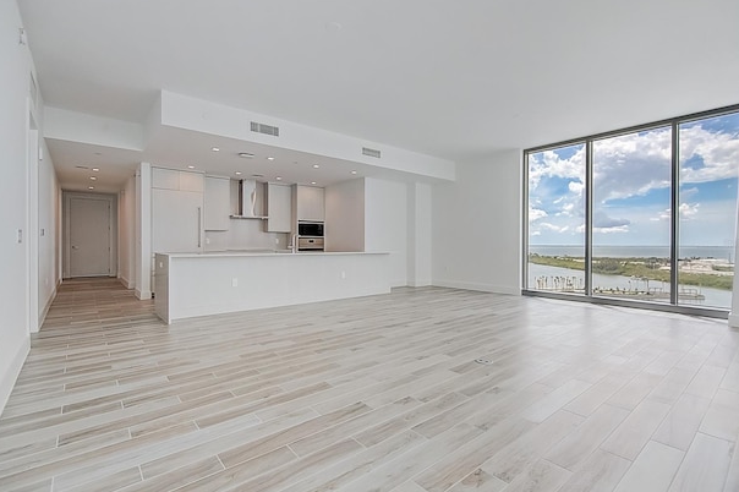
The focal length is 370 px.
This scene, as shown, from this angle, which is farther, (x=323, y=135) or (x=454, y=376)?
(x=323, y=135)

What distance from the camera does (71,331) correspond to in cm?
446

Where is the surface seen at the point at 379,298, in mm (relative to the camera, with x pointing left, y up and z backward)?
(-209, -1016, -7176)

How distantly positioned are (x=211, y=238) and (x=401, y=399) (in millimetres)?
7252

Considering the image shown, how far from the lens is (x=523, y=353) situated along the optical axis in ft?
11.7

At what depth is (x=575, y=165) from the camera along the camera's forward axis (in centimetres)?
687

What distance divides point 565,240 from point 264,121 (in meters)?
5.81

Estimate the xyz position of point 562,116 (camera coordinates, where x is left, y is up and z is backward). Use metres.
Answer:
(-2.94, 1.97, -5.53)

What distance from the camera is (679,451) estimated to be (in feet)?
6.27

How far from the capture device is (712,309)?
5283 millimetres

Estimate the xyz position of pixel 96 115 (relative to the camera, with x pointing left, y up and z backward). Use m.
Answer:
(4.15, 1.98, -5.63)

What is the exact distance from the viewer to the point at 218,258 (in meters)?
5.46

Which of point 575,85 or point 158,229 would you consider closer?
point 575,85

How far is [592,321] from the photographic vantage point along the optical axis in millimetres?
5013

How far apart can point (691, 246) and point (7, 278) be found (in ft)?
26.2

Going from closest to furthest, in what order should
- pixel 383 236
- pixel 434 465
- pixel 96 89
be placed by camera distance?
pixel 434 465
pixel 96 89
pixel 383 236

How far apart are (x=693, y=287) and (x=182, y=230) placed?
29.4 feet

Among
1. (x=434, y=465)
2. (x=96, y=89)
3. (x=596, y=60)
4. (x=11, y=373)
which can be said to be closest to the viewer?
(x=434, y=465)

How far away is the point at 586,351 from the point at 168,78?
542 cm

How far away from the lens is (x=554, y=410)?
2.36m

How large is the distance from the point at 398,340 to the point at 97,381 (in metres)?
2.69

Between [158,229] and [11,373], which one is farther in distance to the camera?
[158,229]

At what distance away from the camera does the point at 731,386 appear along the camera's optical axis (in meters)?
2.78
